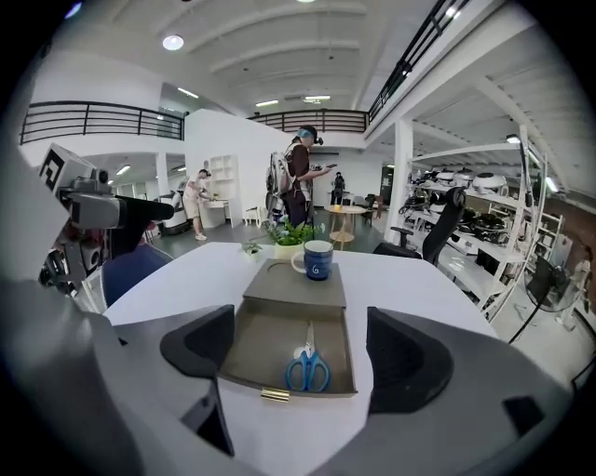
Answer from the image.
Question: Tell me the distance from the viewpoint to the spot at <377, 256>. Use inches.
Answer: around 23.4 inches

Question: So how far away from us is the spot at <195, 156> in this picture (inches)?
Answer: around 132.8 inches

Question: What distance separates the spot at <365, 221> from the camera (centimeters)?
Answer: around 408.6 centimeters

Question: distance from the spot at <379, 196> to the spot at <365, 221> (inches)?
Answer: around 83.1 inches

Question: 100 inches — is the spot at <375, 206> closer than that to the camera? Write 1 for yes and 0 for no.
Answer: 0

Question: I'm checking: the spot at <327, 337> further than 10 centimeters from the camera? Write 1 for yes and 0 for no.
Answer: 1

